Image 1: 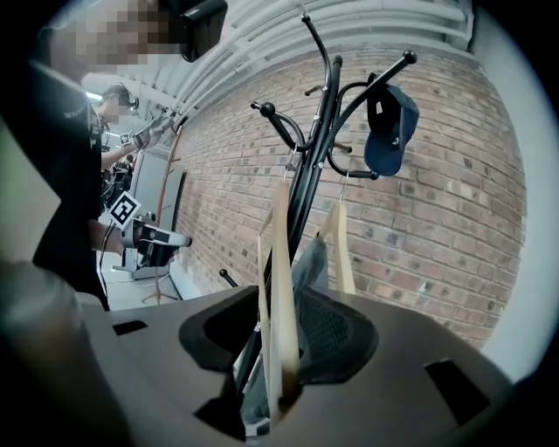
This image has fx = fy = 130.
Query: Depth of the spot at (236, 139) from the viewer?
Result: 34.9in.
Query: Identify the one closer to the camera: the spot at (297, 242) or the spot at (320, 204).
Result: The spot at (297, 242).
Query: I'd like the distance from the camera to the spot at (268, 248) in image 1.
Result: 25.2in.
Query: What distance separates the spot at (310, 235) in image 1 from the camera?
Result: 20.9in.
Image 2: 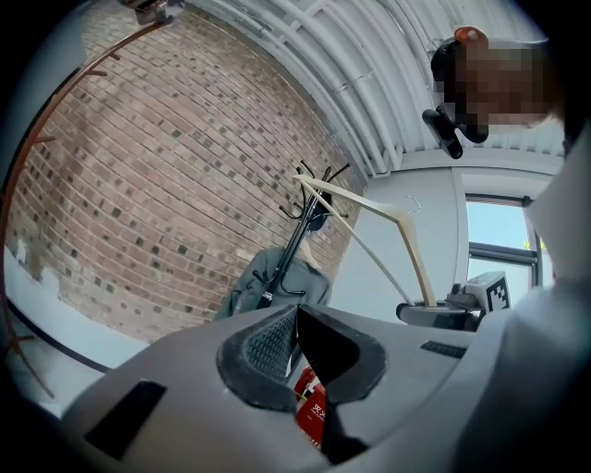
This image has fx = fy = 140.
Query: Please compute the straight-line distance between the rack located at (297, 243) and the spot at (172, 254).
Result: 24.6in.
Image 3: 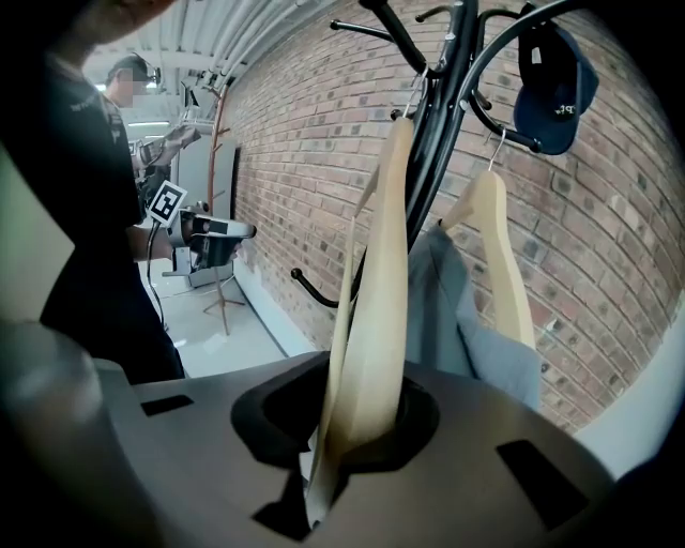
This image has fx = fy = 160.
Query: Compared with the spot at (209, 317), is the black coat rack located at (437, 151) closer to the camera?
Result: Yes.
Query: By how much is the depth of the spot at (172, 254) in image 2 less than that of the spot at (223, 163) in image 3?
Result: 21.7in.
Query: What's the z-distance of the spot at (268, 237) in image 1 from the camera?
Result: 25.5in.
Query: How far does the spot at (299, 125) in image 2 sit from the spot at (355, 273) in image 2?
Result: 57.6in.
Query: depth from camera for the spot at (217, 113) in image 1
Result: 46.6in.
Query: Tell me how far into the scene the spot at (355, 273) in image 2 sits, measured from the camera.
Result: 53.4in.
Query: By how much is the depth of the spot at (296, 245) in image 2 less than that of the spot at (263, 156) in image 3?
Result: 9.8in.
